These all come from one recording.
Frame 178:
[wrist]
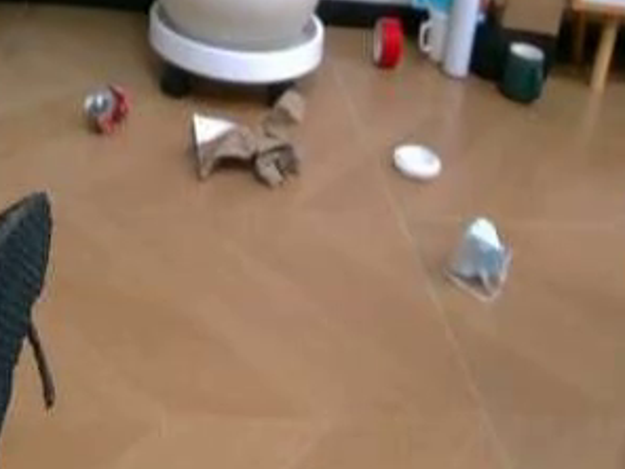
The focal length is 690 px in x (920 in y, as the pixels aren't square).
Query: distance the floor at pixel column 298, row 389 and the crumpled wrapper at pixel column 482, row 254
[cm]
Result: ~36.5 cm
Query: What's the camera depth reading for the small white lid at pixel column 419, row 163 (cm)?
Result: ~134.6 cm
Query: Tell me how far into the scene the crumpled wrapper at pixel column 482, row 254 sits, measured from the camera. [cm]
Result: ~106.9 cm
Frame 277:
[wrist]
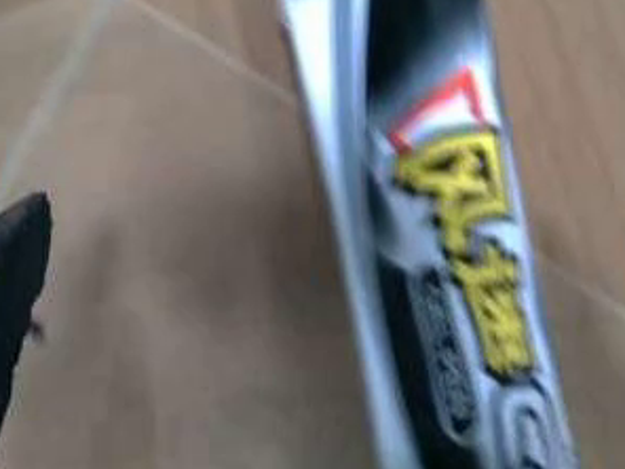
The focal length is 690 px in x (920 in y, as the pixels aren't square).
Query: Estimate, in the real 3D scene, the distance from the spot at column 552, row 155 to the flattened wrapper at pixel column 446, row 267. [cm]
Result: ~6.0 cm
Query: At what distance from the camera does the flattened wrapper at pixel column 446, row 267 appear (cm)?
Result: ~12.9 cm
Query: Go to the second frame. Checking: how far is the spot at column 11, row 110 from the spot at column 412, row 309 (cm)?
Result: ~11.6 cm
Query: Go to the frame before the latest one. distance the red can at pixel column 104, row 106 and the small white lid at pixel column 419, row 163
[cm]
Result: ~61.6 cm
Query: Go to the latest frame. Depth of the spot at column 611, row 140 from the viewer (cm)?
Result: ~17.5 cm
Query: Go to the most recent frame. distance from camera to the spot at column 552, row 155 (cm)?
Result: ~17.4 cm
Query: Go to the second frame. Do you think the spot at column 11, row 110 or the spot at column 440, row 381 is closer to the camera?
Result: the spot at column 440, row 381
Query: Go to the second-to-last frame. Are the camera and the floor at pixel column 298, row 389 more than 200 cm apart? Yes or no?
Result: no
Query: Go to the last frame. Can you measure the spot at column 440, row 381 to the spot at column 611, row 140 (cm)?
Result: ~8.2 cm
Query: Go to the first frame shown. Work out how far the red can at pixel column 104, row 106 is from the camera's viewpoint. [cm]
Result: ~126.9 cm
